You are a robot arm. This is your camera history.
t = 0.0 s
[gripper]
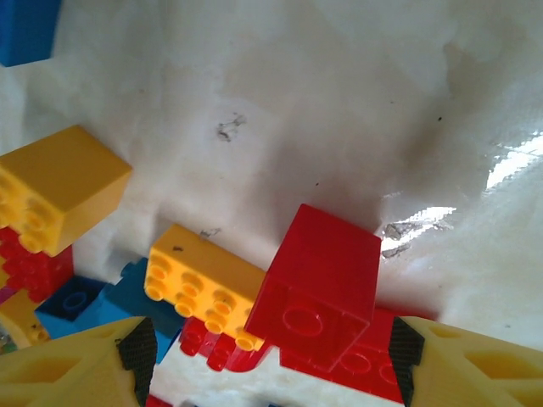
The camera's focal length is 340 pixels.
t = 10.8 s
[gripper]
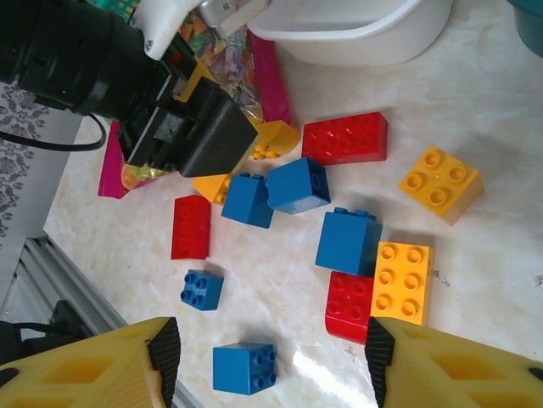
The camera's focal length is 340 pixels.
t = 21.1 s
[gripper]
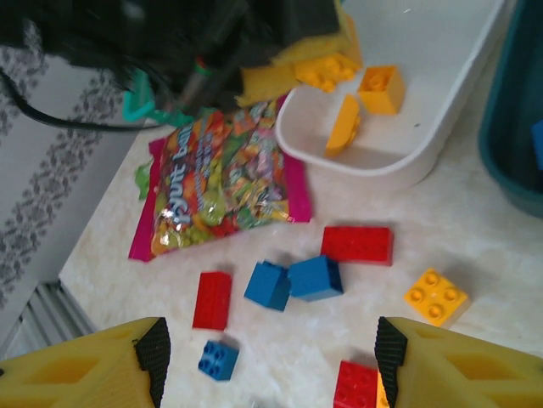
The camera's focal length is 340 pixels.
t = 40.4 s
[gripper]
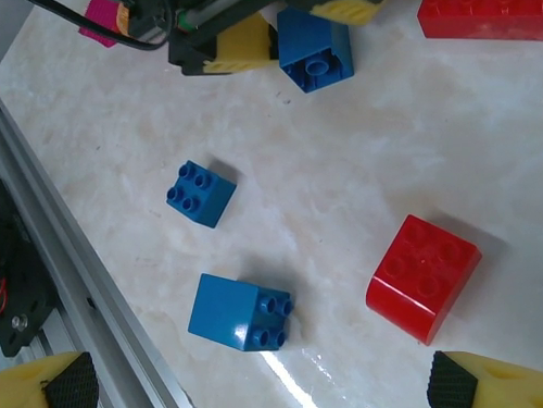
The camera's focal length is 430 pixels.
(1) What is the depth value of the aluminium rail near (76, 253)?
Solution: 356 millimeters
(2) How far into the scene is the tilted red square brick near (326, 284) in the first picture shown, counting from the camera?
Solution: 96 millimeters
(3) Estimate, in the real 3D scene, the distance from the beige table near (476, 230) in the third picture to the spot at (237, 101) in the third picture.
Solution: 220 millimeters
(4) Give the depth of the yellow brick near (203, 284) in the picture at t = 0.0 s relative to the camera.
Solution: 144 millimeters
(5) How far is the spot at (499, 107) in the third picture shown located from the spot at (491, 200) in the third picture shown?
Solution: 76 millimeters
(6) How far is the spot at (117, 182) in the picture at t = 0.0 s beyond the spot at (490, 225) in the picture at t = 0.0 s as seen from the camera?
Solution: 35 millimeters
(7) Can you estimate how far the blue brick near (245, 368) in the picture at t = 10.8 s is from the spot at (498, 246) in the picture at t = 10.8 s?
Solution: 192 millimeters
